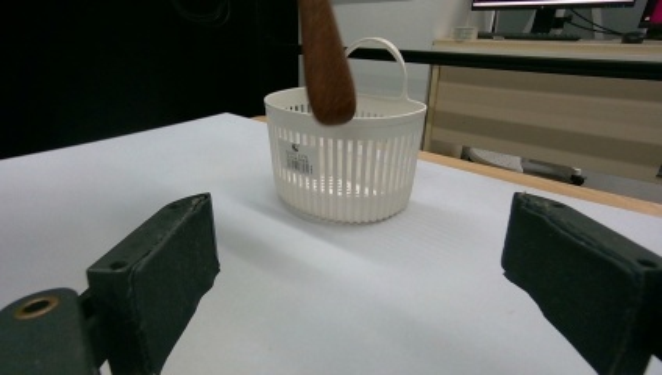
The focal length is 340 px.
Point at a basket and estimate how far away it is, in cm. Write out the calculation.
Position in the image: (344, 164)
Edges: (271, 141), (421, 123)
Size in pixels = sqrt((421 - 271)**2 + (141 - 123)**2) = 151 px
True size ~ 13.8 cm
Distance from the camera = focal length * true size / size in pixels = 340 * 13.8 / 151 = 31.1 cm
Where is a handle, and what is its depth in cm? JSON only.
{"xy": [364, 41], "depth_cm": 34.3}
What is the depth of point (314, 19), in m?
0.193
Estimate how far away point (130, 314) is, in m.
0.060
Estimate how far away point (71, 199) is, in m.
0.353
